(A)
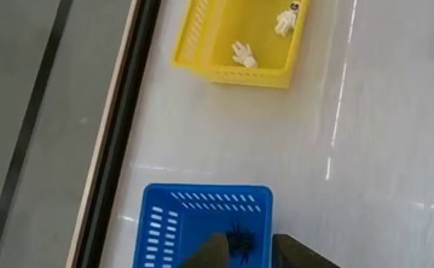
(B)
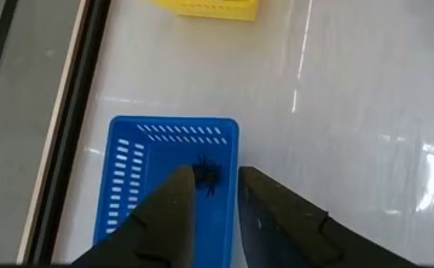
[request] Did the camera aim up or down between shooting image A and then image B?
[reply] down
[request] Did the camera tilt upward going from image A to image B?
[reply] no
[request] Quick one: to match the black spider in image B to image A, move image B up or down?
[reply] down
